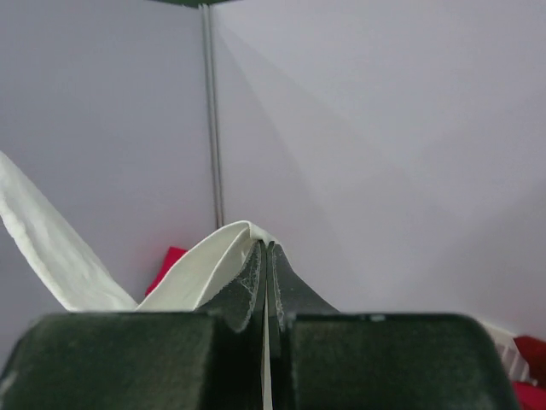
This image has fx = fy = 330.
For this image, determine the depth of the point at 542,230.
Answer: Depth: 659 millimeters.
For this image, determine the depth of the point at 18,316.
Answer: Depth: 845 millimeters.
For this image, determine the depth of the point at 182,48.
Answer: Depth: 1029 millimeters.
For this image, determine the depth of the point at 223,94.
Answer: Depth: 1115 millimeters.
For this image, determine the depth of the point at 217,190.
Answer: Depth: 1260 millimeters.
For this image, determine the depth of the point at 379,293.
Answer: Depth: 948 millimeters.
